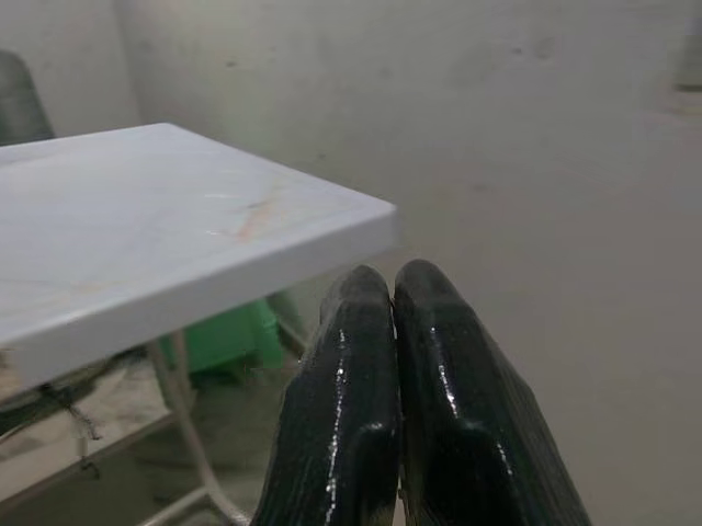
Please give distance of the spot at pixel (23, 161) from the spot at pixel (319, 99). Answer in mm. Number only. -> 578
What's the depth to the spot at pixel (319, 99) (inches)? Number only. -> 34.9
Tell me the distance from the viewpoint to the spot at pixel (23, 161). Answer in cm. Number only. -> 84.6
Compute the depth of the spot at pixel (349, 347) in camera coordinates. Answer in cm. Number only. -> 6.6
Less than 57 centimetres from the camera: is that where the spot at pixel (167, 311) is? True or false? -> True.
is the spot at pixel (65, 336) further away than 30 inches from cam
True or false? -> False.
